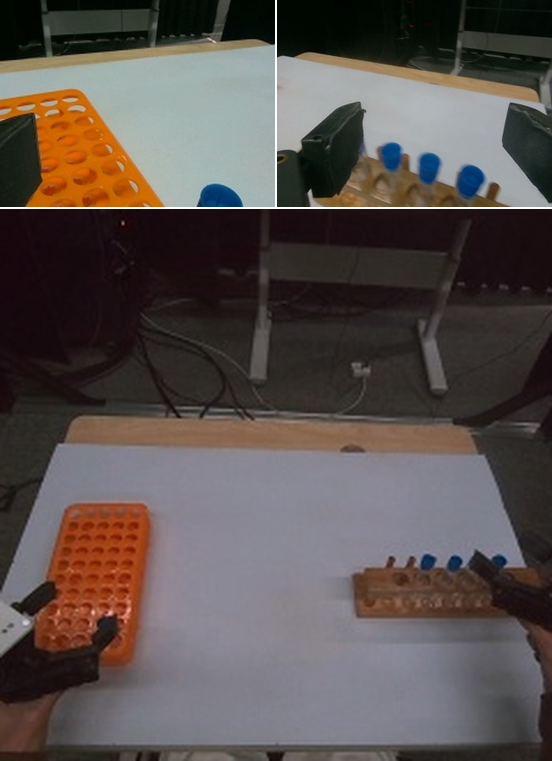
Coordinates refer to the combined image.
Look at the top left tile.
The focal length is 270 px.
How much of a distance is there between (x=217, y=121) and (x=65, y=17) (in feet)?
5.287

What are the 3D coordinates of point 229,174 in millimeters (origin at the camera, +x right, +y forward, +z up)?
(97, 274, -75)

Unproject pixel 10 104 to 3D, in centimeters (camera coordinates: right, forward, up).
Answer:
(-12.7, 26.8, -0.2)

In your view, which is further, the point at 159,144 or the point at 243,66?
the point at 243,66

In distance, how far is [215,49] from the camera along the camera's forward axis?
66.5cm

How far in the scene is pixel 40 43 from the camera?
85.58 inches

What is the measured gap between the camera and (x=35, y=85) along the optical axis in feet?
1.319

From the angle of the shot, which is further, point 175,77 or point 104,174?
point 175,77

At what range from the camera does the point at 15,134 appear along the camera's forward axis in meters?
0.073

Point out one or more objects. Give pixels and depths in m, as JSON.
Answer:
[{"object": "orange rack", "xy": [67, 169], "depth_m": 0.199}]

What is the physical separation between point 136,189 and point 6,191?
0.444 ft

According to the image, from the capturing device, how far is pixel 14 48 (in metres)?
1.625

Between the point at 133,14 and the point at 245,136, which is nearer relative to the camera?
the point at 245,136

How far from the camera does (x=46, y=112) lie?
0.264 m

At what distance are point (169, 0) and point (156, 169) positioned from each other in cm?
239.1

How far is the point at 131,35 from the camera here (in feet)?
8.071

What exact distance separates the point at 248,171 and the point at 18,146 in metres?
0.264

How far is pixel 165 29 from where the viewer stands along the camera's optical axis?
8.450 feet
